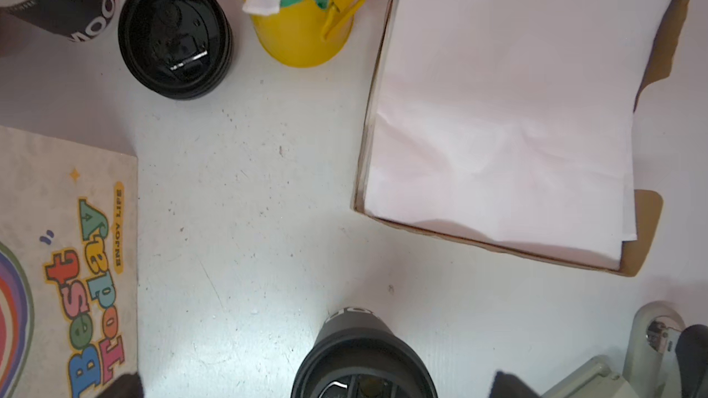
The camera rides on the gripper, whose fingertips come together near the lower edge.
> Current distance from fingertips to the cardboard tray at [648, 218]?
30.6cm.
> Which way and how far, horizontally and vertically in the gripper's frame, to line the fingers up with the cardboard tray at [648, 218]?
24.5cm right / 5.7cm down.
